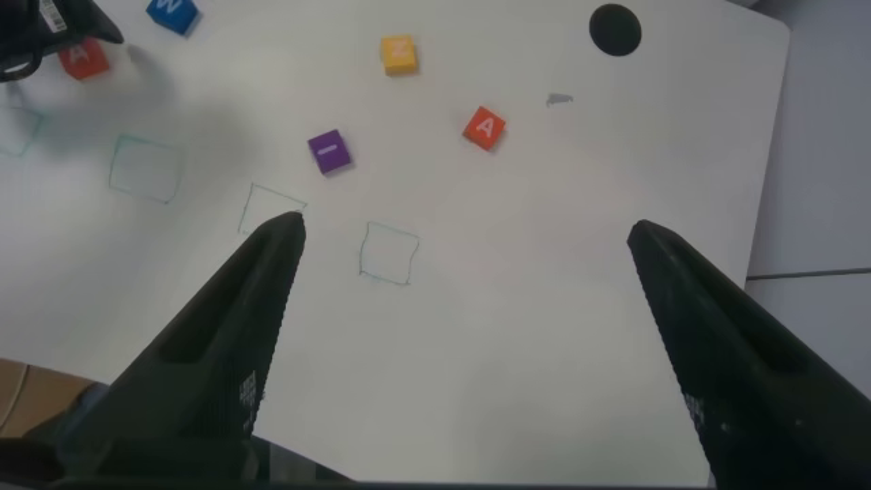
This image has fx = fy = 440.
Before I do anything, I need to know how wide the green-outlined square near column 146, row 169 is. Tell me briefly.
Somewhere near 6.0 cm.
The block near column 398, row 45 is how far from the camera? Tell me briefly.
Roughly 41.5 cm.
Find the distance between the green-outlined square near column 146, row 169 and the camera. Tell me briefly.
39.0 cm, roughly.
